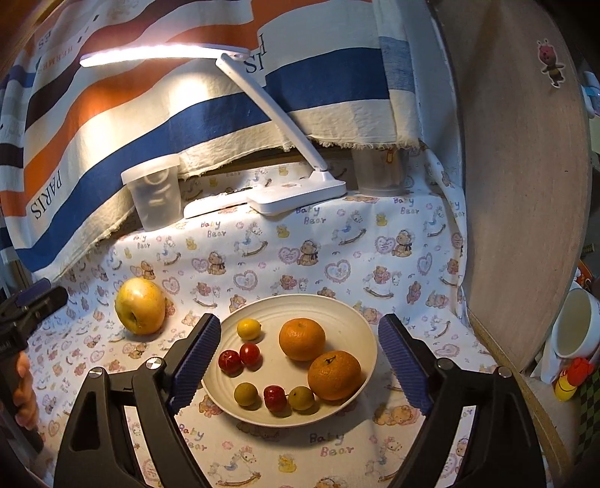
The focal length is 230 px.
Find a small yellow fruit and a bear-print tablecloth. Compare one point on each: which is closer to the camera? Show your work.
Small yellow fruit: pixel (248, 328), depth ~ 26.8 cm
Bear-print tablecloth: pixel (338, 244), depth ~ 30.4 cm
Comparison: 26.8 < 30.4
Closer: small yellow fruit
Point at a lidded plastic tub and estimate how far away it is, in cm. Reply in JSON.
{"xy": [154, 195], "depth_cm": 28.9}
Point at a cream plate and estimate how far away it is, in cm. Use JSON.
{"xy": [349, 311], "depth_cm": 27.7}
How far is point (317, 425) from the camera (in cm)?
16.5
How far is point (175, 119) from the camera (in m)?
0.281
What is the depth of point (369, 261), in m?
0.304
